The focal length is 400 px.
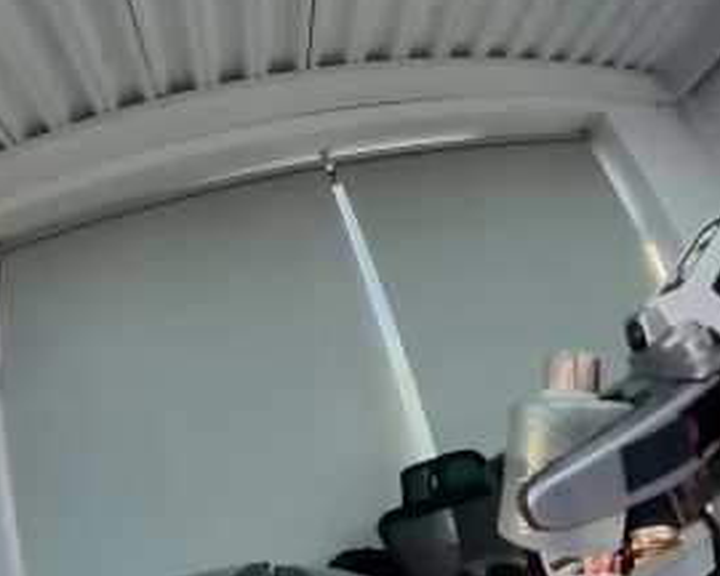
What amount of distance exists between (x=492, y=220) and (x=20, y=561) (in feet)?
9.134

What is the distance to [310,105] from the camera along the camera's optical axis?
1992 mm

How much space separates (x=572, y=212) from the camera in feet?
7.777

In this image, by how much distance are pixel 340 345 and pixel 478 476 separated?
0.774m

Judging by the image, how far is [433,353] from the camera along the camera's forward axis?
181.4cm

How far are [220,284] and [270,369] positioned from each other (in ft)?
1.522

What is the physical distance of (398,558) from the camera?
117.9cm

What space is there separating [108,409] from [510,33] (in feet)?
9.234

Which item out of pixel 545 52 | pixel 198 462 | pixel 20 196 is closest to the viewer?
pixel 198 462

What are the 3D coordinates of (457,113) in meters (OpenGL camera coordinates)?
(0.538, 0.946, -2.199)

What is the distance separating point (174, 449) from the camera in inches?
55.26

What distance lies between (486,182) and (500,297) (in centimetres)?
70.1

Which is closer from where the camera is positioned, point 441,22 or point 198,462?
point 198,462

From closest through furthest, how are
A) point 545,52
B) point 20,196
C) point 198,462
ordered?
point 198,462 < point 20,196 < point 545,52

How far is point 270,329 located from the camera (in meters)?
1.709

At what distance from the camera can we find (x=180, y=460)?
1.391 meters

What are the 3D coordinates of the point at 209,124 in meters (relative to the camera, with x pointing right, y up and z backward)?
(-0.689, 0.813, -1.833)

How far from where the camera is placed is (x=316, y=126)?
6.481ft

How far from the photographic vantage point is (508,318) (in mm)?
1969

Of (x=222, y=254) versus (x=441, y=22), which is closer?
(x=222, y=254)

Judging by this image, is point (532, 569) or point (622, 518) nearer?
point (622, 518)

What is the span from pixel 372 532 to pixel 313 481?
318mm

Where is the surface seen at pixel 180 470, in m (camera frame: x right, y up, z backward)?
(-0.702, -0.718, -1.372)
